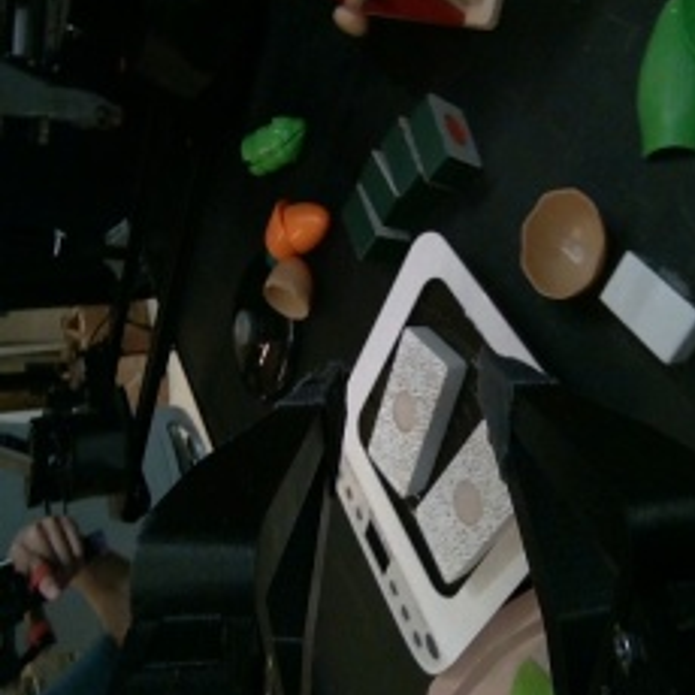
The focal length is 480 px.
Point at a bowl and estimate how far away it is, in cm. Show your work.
Pixel: (563, 240)
Edge pixels: (524, 243), (605, 243)
Size in pixels = 605 − 524 = 81 px
Actual size ≈ 4.2 cm
Distance = focal length × actual size ÷ size in pixels = 480 × 4.2 ÷ 81 = 24.9 cm
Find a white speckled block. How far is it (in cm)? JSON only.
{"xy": [424, 379], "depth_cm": 27.7}
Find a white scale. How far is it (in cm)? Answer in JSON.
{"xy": [436, 627], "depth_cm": 29.7}
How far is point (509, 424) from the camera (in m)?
0.120
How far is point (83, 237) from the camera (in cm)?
71.3
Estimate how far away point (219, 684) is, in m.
0.065
